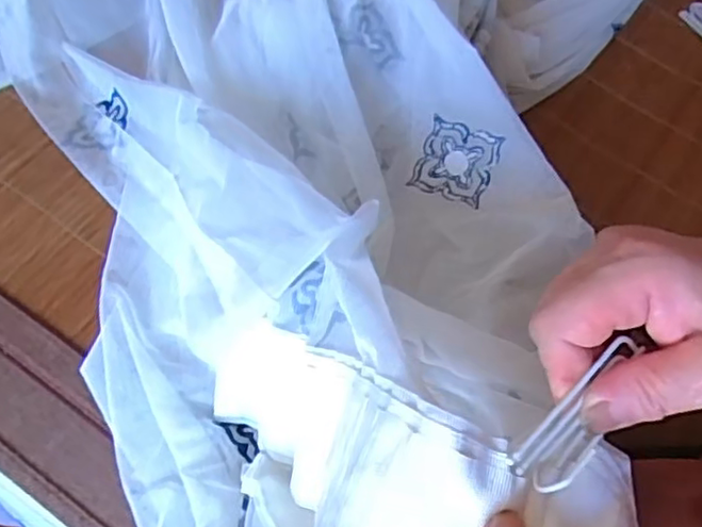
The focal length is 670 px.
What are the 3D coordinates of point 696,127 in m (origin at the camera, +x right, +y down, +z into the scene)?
(0.287, -0.113, 0.552)

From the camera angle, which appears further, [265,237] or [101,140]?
[101,140]

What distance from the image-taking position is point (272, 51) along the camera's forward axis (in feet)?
1.520

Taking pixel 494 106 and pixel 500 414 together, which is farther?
pixel 494 106

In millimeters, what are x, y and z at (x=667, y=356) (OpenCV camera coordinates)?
(108, 32, 227)

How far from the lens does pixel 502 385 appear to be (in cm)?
30.3

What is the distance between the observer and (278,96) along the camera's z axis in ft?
1.493

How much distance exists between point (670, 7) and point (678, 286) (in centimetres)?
49.0

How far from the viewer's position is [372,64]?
1.519ft

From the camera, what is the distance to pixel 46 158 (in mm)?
502

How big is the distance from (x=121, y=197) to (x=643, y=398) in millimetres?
354

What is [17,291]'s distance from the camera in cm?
46.6

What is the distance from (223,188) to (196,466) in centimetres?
16.6

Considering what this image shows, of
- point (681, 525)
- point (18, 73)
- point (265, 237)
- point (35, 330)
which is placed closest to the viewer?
point (681, 525)

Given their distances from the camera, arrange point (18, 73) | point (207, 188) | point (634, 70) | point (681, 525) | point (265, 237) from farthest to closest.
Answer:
point (634, 70) → point (18, 73) → point (207, 188) → point (265, 237) → point (681, 525)

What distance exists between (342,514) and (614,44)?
1.618 ft

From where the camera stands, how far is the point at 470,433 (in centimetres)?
22.8

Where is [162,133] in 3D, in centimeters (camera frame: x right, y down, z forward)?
(-12.8, -8.8, 46.1)

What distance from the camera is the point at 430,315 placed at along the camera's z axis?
0.325m

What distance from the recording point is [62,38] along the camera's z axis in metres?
0.523

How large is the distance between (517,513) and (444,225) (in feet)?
0.733

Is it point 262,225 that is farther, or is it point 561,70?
point 561,70

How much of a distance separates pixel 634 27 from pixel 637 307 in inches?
17.96
